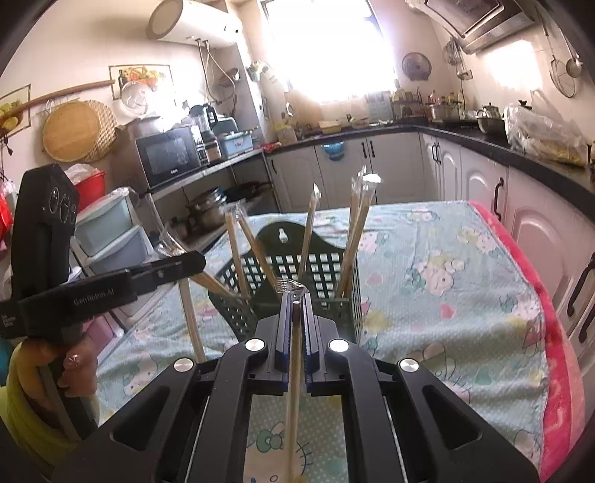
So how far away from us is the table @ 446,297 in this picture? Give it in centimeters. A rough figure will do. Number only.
28

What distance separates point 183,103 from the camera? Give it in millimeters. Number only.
1389

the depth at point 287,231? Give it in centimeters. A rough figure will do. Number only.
27

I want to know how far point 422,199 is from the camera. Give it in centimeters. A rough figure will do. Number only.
161

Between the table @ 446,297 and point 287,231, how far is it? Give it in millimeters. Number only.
257

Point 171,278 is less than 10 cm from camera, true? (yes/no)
No

